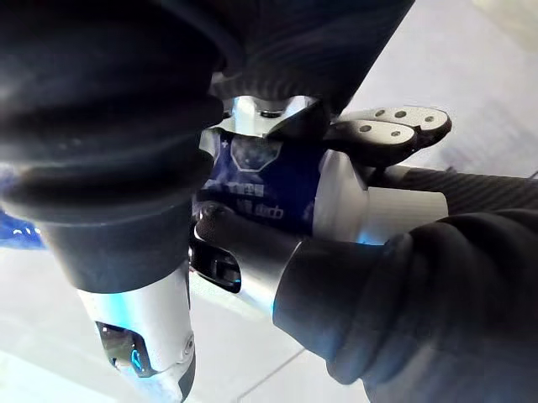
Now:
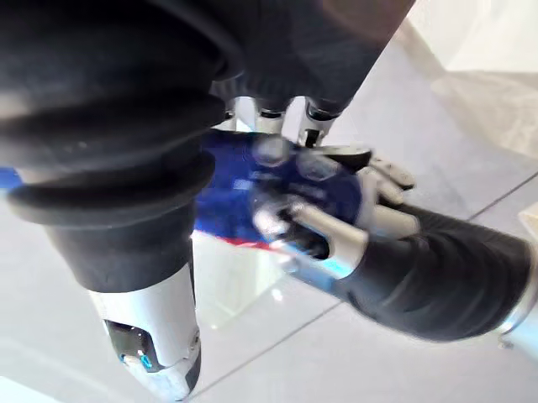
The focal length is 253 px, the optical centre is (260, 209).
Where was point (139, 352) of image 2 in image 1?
on the gripper
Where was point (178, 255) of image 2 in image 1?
on the gripper
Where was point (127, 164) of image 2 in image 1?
on the gripper
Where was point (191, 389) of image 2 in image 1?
on the gripper
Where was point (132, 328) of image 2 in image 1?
on the gripper
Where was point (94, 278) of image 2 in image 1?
on the gripper
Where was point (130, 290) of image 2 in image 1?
on the gripper
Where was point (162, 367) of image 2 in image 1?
on the gripper
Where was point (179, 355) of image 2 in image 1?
on the gripper
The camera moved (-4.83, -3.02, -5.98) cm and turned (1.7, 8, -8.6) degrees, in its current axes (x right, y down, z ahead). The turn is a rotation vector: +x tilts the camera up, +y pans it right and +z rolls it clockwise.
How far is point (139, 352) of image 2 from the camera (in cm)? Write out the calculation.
Same point in image 1: it moves with the camera, so can't triangulate
Depth ≈ 7.5 cm
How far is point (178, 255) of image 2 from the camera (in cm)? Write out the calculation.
Same point in image 1: it moves with the camera, so can't triangulate
Depth ≈ 7.2 cm
